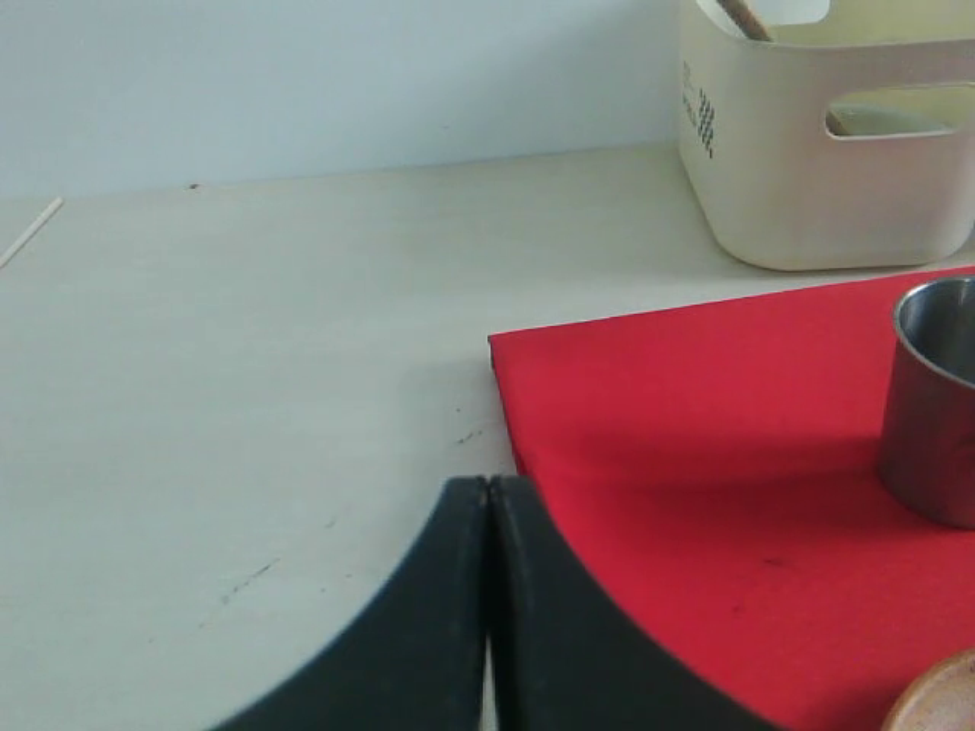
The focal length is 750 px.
Input: Relative to my gripper, is the red cloth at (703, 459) on the left or the right?
(A) right (B) left
Output: A
Input: Fingertips: closer than 100 millimeters to the steel cup?
(A) Yes (B) No
Output: B
